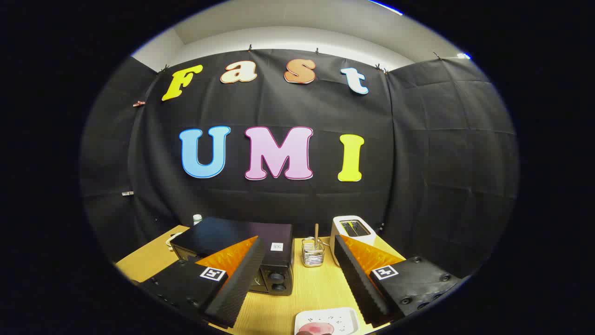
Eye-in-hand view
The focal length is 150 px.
Operator: Find the distance between the point at (300, 253) and the point at (201, 236). (Unit: cm)
Robot: 40.2 cm
Operator: Which is the closer of the two, the point at (201, 236) or the point at (372, 224)?
Robot: the point at (201, 236)
Operator: Give the depth of the point at (370, 210) relative to the camera. (Unit: cm)
Robot: 92.4 cm
